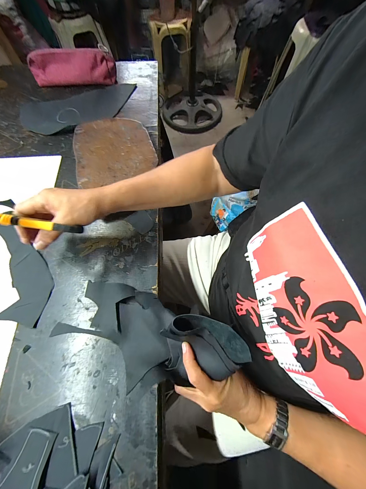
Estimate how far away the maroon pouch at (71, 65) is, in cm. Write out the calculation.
Edge pixels: (28, 68), (115, 65)
Real size ≈ 24.7 cm
Size in pixels = sqrt((115 - 28)^2 + (68 - 65)^2) = 87 px
Focal length ≈ 200 px
Depth = focal length * real size / size in pixels = 200 * 24.7 / 87 = 56.8 cm
